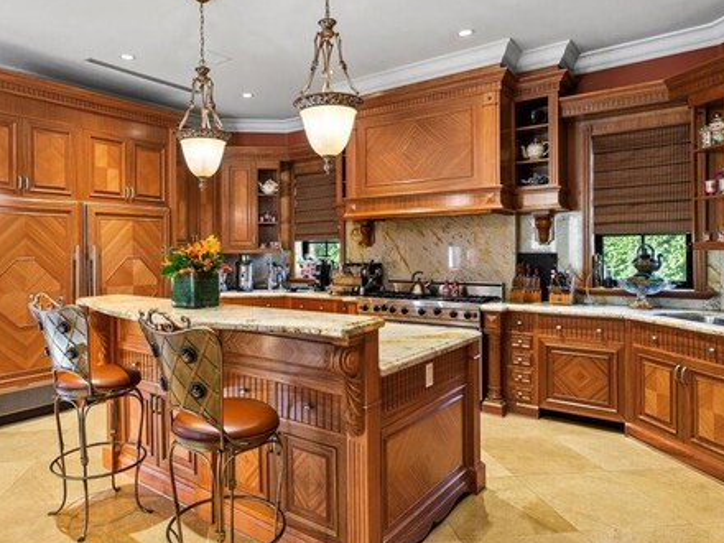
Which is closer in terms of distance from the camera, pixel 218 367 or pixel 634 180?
pixel 218 367

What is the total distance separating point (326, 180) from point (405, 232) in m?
1.30

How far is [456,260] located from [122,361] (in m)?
3.18

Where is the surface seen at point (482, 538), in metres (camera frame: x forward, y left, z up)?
(2.63, -0.56, -1.28)

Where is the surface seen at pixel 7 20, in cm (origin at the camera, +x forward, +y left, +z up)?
(335, 250, 177)

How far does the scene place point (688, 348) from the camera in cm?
359

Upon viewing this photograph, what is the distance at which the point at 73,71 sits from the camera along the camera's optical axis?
435cm

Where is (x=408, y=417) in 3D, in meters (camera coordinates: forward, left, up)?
(2.44, -0.20, -0.66)

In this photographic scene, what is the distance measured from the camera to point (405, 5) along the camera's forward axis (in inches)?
139

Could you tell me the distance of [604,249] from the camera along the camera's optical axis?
468cm

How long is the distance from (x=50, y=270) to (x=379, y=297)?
294cm

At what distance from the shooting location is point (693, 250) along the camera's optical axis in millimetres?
4179

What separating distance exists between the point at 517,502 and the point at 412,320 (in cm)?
196

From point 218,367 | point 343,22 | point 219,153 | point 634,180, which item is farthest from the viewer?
point 634,180

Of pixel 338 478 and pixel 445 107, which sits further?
pixel 445 107

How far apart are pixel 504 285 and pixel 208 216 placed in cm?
334

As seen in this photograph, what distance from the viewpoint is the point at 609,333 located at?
409 cm

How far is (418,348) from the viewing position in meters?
2.49

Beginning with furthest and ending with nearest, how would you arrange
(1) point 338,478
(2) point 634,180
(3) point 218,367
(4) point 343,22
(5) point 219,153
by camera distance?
(2) point 634,180 > (4) point 343,22 > (5) point 219,153 > (1) point 338,478 > (3) point 218,367

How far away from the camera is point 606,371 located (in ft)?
13.6

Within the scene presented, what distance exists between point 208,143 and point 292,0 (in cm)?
116

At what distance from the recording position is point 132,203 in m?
4.71
